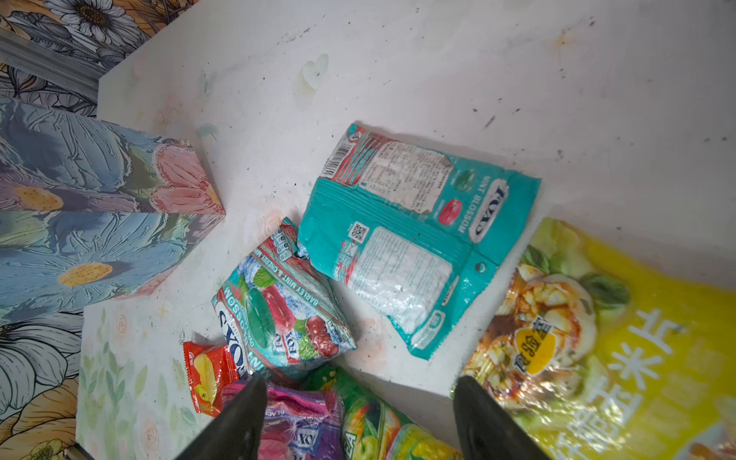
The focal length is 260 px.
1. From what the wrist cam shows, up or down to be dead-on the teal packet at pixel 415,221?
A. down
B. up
B
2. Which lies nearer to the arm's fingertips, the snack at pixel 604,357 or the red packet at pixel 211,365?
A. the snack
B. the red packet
A
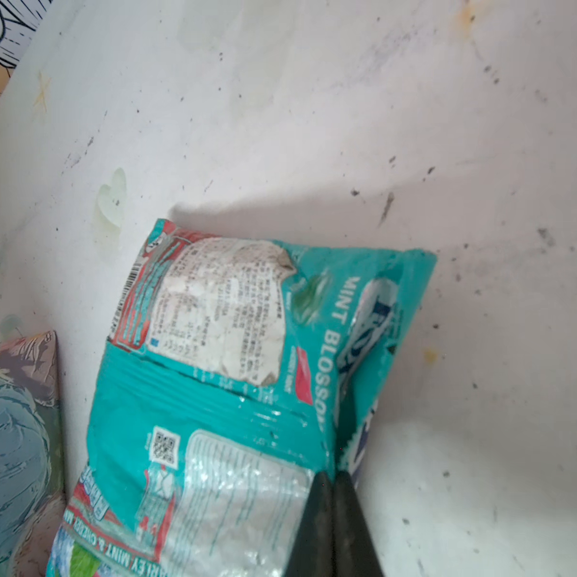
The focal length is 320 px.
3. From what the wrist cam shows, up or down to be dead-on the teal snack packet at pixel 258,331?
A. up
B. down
A
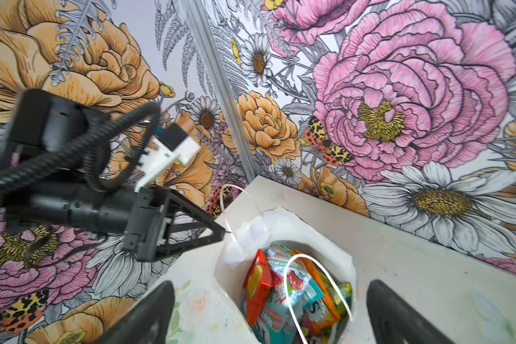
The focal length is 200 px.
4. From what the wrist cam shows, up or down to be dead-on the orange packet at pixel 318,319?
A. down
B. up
A
